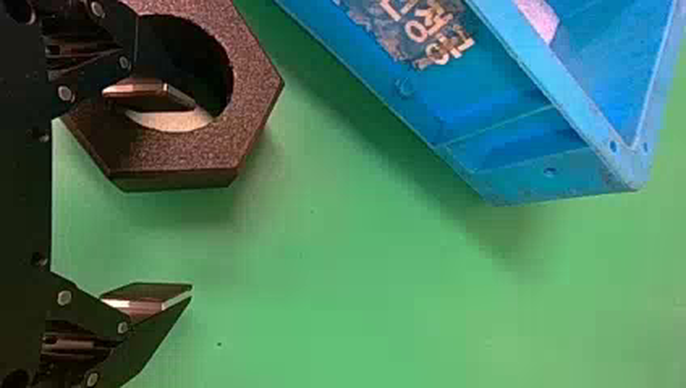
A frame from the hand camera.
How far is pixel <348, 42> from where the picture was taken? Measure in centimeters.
Around 22.2 cm.
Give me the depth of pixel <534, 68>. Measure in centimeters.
Around 16.2 cm.
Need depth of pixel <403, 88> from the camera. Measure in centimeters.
Around 23.2 cm.
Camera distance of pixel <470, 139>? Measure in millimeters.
Around 233 mm.
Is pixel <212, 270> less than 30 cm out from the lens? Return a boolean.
True
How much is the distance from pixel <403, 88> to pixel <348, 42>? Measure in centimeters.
Around 4.6 cm.
